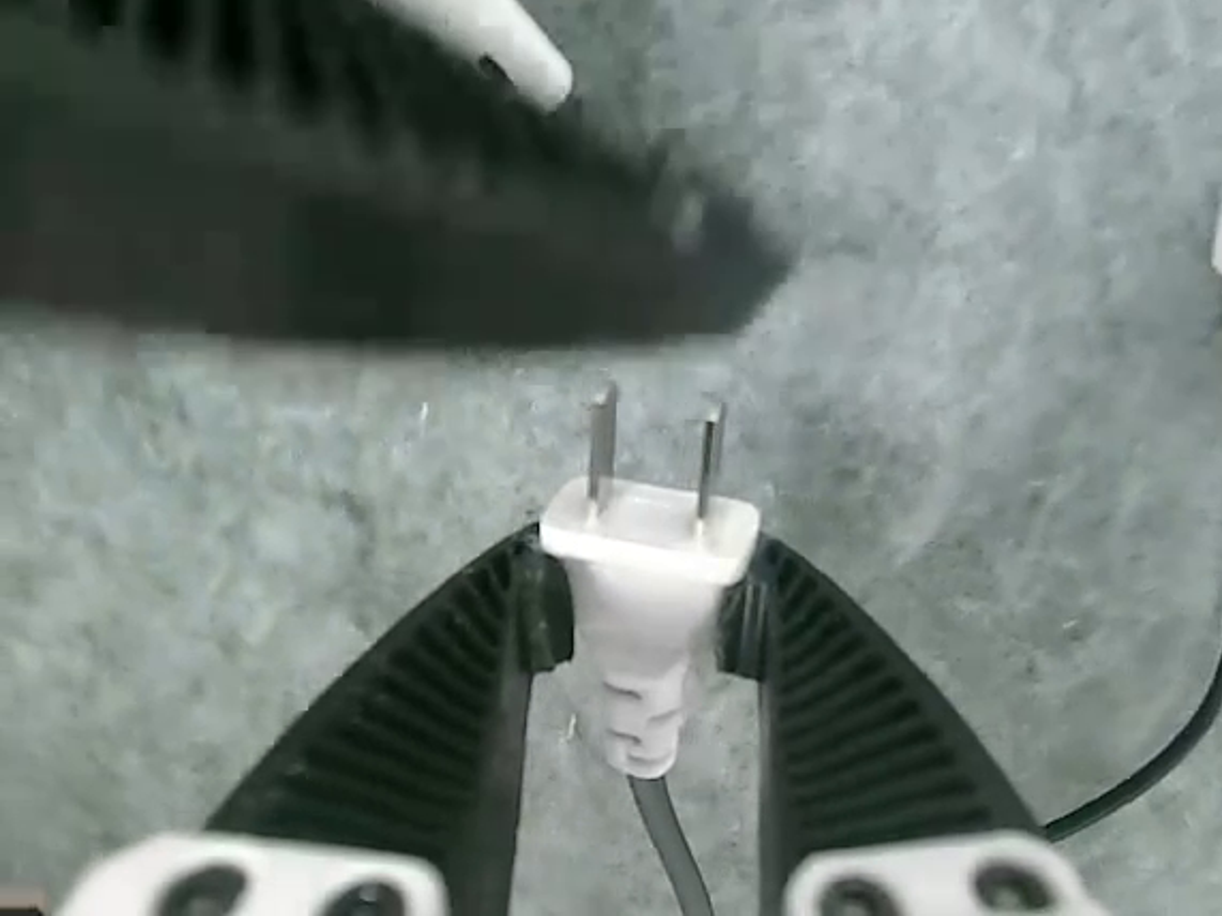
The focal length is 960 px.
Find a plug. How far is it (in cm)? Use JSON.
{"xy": [653, 553], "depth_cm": 11.7}
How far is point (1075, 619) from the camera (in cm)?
21.7
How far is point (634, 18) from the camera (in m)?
0.168
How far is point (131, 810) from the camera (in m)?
0.192
